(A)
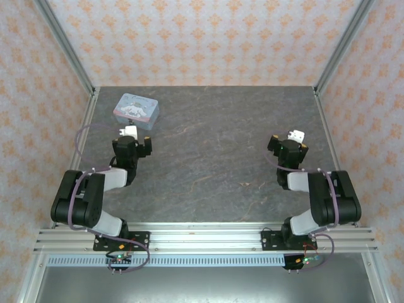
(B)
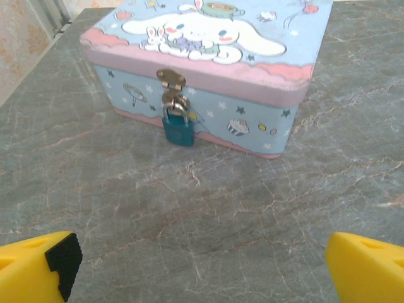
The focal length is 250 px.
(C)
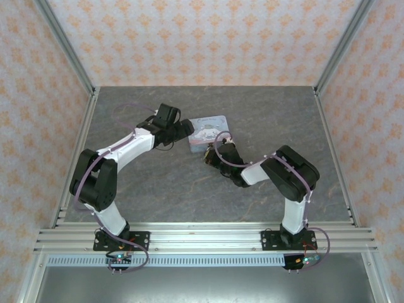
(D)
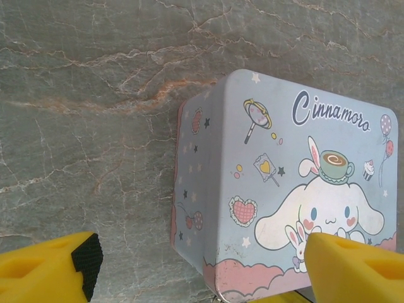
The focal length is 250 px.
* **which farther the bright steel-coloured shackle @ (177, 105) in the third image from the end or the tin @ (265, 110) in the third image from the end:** the bright steel-coloured shackle
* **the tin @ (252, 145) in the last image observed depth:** 0.138 meters
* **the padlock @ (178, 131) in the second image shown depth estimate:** 0.202 meters
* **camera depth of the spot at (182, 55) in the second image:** 0.167 meters
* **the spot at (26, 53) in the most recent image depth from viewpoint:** 0.156 meters
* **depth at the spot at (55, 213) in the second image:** 0.188 meters
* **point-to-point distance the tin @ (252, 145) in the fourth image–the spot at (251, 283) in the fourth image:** 0.076 meters
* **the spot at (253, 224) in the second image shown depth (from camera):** 0.170 meters
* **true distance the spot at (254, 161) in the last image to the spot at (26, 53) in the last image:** 0.157 meters
